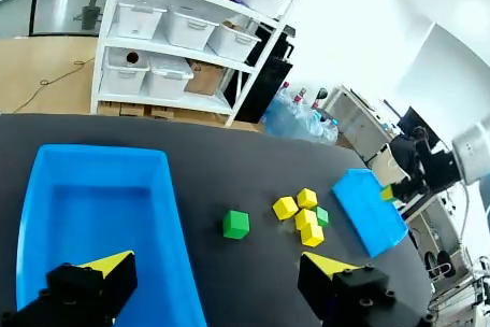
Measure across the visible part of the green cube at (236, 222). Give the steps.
Physical size ≈ 4.2 cm
Opposite edges: (236, 211), (236, 239)
Size in the image = 239 - 211 = 28 px
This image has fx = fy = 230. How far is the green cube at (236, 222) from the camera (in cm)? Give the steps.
Distance from the camera = focal length · physical size / size in the image = 230 · 4.2 / 28 = 34.5 cm
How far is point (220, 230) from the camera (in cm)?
33.1
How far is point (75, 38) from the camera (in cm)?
198.5
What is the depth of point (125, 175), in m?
0.293
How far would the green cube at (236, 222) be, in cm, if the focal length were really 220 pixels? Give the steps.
Distance from the camera = focal length · physical size / size in the image = 220 · 4.2 / 28 = 33.0 cm
